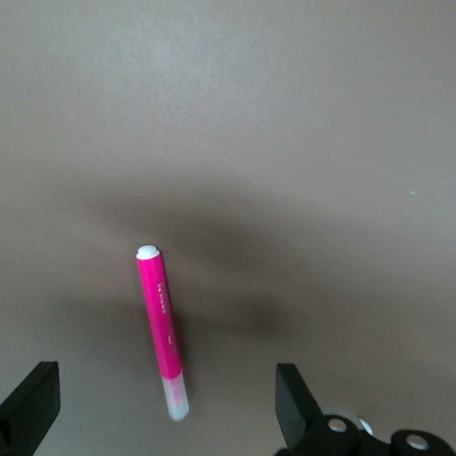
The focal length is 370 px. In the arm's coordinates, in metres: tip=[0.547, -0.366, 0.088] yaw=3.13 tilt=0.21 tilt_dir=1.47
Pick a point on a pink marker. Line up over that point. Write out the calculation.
Pink marker: pixel (149, 261)
Where the gripper would land: (179, 283)
Offset right in the picture ~ -0.018 m
Offset up in the picture ~ 0.020 m
Picture right, in the arm's axes = (cos(yaw), sin(yaw)) = (cos(3.13), sin(3.13)) = (-1.000, 0.012)
Picture up, in the arm's axes = (-sin(yaw), cos(yaw)) = (-0.012, -1.000)
Move = offset right * picture right + offset up * picture up = -0.018 * (-1.000, 0.012) + 0.020 * (-0.012, -1.000) = (0.018, -0.020) m
Goal = tip + move = (0.547, -0.366) + (0.018, -0.020) = (0.565, -0.386) m
Length of the move = sqrt(0.018**2 + (-0.020)**2) = 0.027 m
Lined up to begin with (within 0.02 m)? 0.027 >= 0.02, so no
